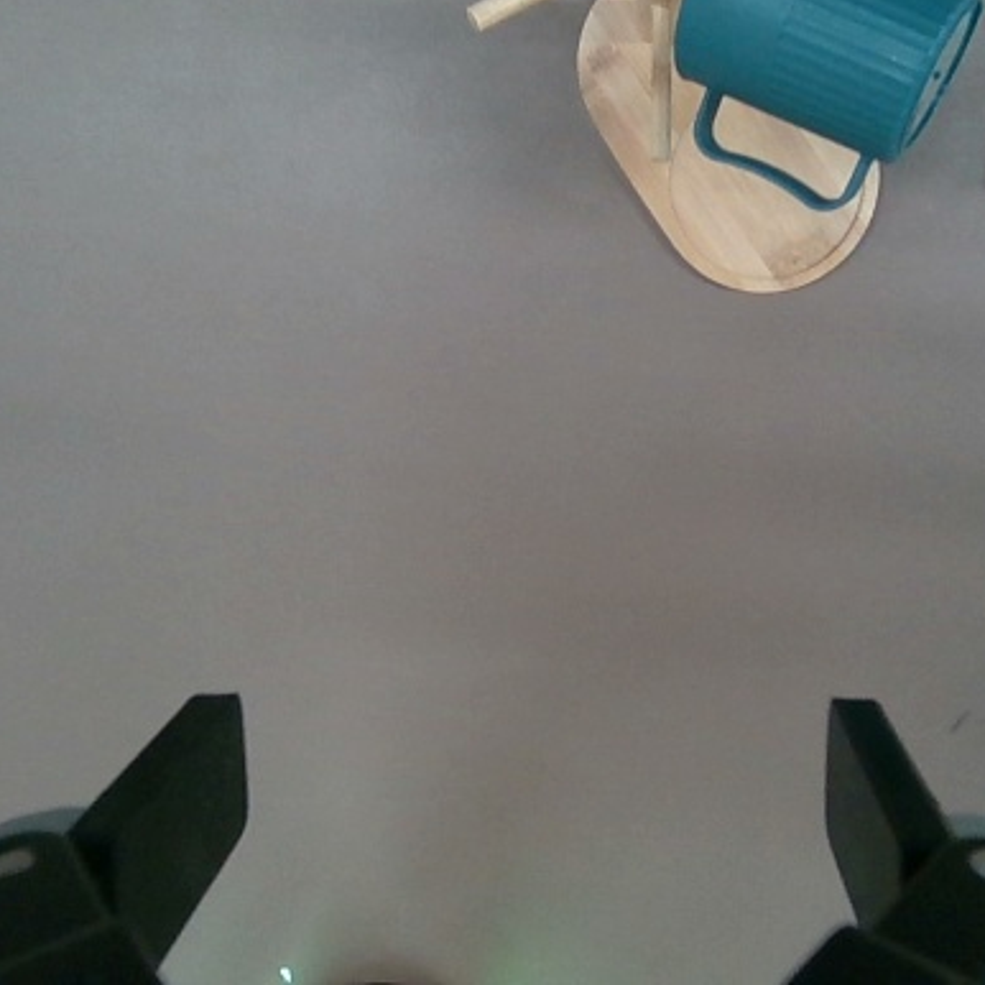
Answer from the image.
Query: Up or down in my own frame, to aim at the cup located at (x=825, y=8)?
Result: Up.
Query: From the fingertips, how far forward (along the gripper axis) is the cup located at (x=825, y=8)?
Result: 18.7cm.
Query: Is the cup located at (x=825, y=8) to the gripper's left or to its right?
Result: Right.
